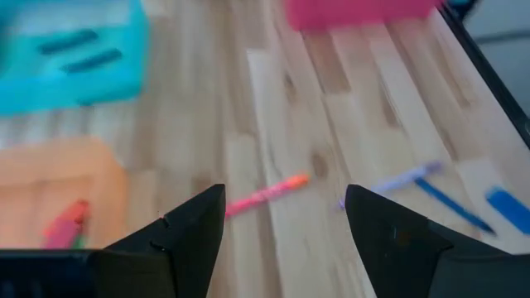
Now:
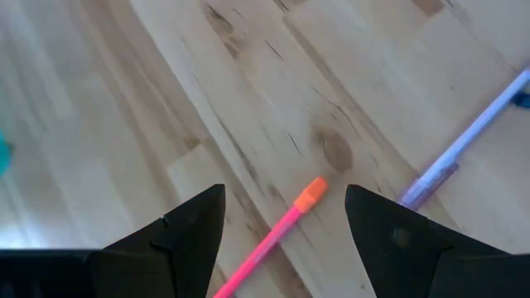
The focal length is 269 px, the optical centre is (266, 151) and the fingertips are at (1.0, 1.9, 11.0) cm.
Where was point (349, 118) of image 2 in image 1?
[334, 157]
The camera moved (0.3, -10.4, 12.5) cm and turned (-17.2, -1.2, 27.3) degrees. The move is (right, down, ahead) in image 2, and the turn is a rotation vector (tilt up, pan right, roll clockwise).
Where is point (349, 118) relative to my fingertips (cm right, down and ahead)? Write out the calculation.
In image 1: (334, 157)
Lens distortion: small
With the camera's turn undone = (334, 157) rotated by (17.2, 1.2, -27.3) degrees = (319, 41)
Parallax in y = 41 - 118 = -77 px
Pixels from centre = 41 - 151 = -110 px
Depth = (focal length · move down - pixels from centre · move ahead) / parallax = (269 · (-10.4) - (-110) · 12.5) / (-77) = (-2797.6 - (-1375)) / (-77) = -1422.6 / (-77) = 18.5 cm
Right of the camera = (x - centre x) · depth / focal length = (349 - 266) · 18.5 / 269 = 5.7 cm
Down from the camera = (y - centre y) · depth / focal length = (118 - 151) · 18.5 / 269 = -2.3 cm
From the fingertips = (right, down, depth) - fingertips = (5.7, -2.3, 18.5) - (1.0, 1.9, 11.0) = (4.7, -4.2, 7.5) cm
If I closed now, would that point be between the fingertips? no
